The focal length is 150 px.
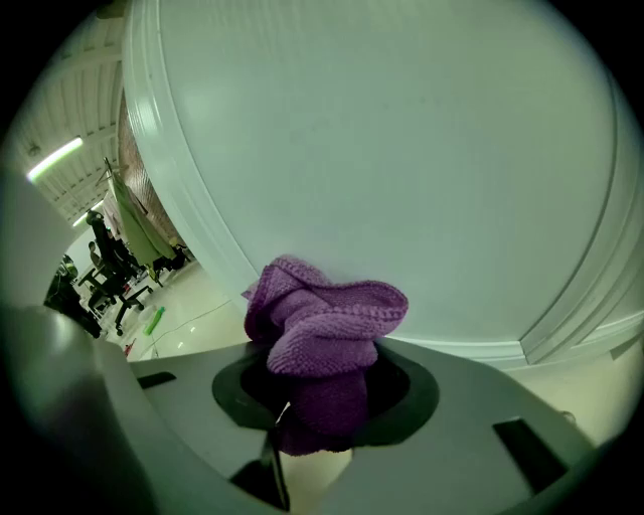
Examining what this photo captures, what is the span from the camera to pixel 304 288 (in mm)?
83

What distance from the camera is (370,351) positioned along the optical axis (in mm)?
64

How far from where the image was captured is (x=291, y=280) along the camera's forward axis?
8.3 cm

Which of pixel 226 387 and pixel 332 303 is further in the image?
pixel 332 303

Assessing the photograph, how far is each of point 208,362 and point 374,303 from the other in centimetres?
8.5

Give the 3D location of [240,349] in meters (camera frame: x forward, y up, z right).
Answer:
(0.069, -0.049, -0.045)

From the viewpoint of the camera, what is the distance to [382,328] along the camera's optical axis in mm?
62

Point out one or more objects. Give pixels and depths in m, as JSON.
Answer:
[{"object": "bunched purple cloth", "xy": [322, 332], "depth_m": 0.060}]

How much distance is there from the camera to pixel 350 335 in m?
0.06

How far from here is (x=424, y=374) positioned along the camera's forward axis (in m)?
0.05

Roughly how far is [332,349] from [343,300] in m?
0.03

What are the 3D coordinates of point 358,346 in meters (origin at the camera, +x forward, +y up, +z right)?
(0.062, -0.039, 0.015)

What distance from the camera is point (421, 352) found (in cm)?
6.5

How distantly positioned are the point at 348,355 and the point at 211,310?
805mm

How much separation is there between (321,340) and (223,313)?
0.71m

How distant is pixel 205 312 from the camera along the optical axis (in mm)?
607

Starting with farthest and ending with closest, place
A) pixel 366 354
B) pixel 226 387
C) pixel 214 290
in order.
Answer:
pixel 214 290 → pixel 366 354 → pixel 226 387

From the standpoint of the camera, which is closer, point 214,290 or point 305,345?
point 305,345
